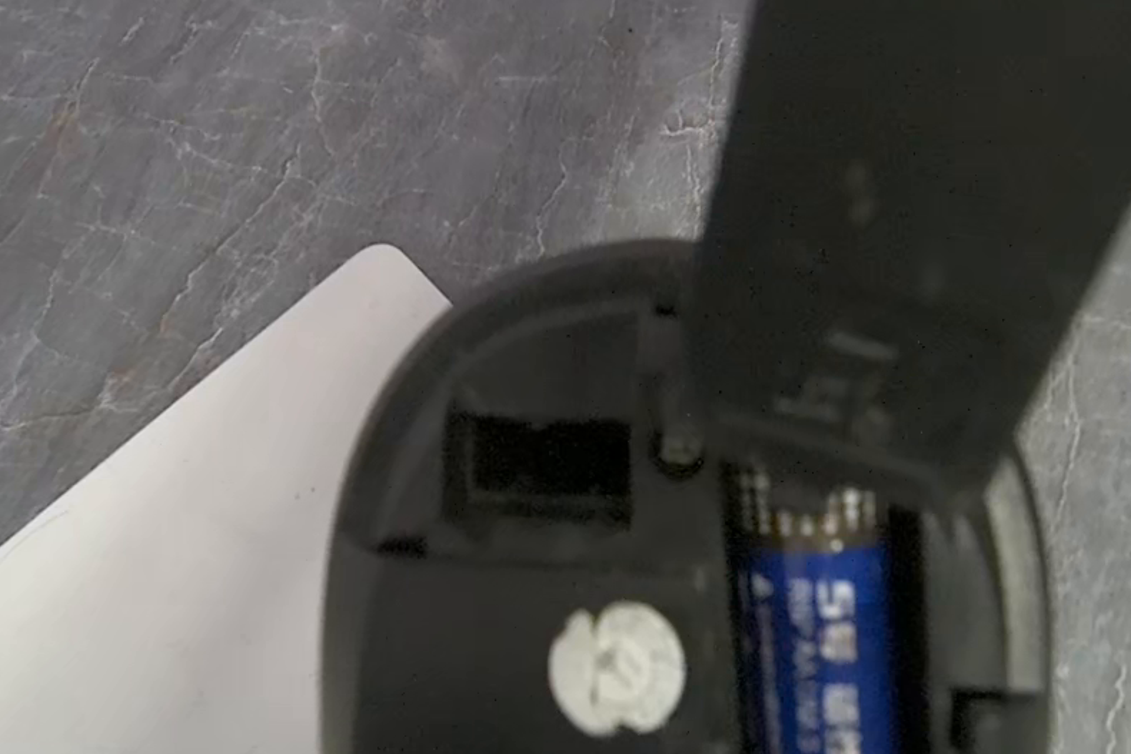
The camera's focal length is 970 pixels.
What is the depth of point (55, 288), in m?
0.326
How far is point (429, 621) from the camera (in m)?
0.070
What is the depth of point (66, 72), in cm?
37.2
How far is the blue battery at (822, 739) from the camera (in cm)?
6.8
